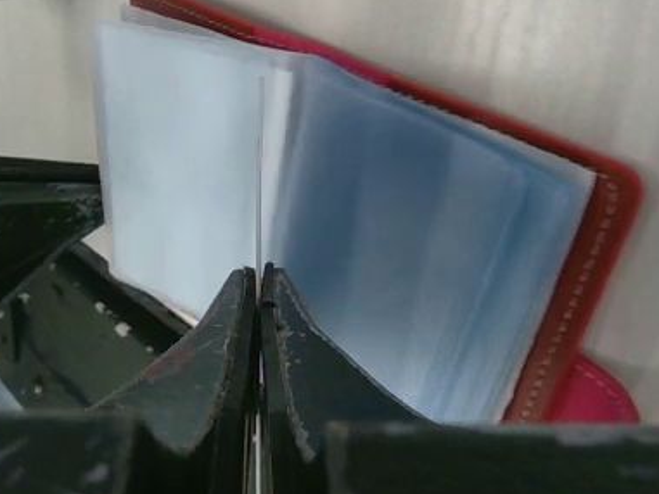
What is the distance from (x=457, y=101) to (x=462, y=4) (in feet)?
0.065

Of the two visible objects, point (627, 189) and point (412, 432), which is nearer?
point (412, 432)

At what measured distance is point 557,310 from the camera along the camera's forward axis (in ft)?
0.459

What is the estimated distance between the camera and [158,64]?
176 millimetres

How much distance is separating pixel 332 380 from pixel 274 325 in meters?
0.023

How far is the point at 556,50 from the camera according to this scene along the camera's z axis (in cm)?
12.8

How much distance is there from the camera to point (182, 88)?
0.175m

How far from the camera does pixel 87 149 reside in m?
0.266

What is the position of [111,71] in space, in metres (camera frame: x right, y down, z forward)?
(-0.062, -0.050, 0.186)

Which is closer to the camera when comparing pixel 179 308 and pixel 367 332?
pixel 367 332

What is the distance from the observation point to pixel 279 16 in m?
0.173

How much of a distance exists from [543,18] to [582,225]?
0.040 m

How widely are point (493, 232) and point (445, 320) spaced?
2.6 centimetres

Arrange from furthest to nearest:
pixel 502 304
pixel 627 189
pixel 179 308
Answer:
pixel 179 308, pixel 502 304, pixel 627 189

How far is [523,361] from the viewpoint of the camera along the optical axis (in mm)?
148

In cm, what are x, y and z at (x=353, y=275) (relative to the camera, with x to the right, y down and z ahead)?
(0.6, 0.7, 16.9)

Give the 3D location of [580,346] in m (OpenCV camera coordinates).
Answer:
(0.050, 0.020, 0.143)

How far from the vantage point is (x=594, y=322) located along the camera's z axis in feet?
0.458

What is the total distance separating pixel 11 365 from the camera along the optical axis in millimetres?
382

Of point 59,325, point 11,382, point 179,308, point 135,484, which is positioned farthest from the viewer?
point 11,382

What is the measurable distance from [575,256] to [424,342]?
0.043 m
